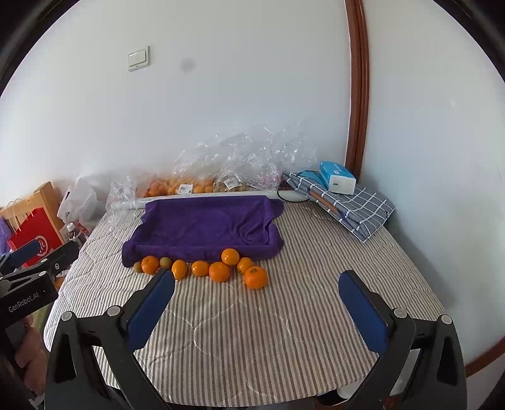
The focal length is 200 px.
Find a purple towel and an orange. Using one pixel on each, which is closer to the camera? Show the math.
Purple towel: at (190, 229), depth ≈ 47.2 cm
Orange: at (218, 271), depth ≈ 34.3 cm
Compare the depths: 34.3 < 47.2
Closer to the camera: orange
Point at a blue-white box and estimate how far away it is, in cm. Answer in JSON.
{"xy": [339, 181], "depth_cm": 53.9}
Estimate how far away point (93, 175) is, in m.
0.619
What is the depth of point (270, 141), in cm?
53.8
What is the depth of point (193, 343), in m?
0.246
